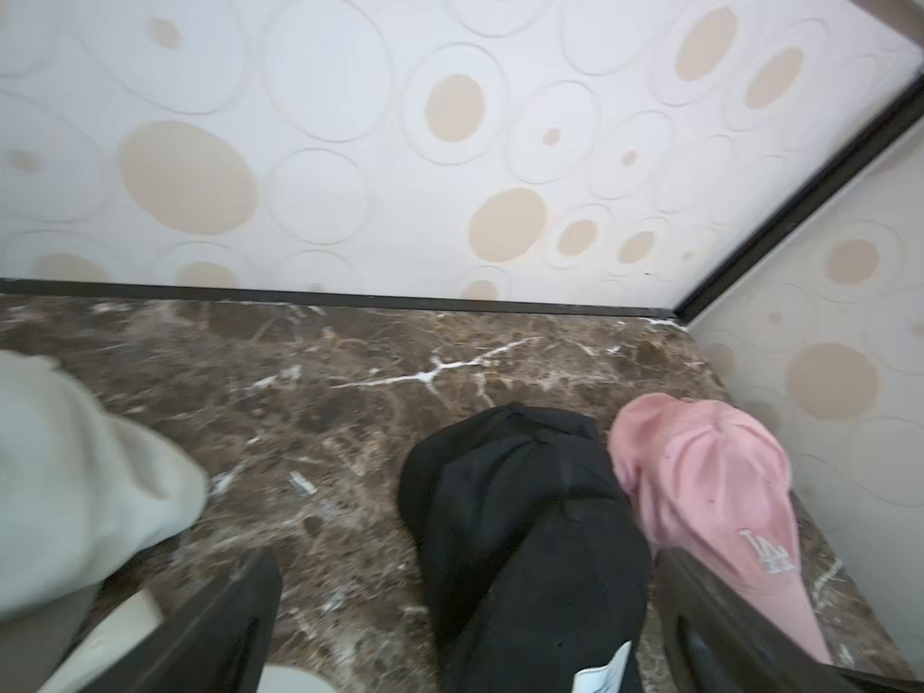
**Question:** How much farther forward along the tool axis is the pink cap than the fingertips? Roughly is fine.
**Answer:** Along where the gripper points, the separation between its tips and the pink cap is 24 centimetres.

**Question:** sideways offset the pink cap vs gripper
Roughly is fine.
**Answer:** Centering the tool tip on the pink cap calls for a sideways translation of 24 centimetres right.

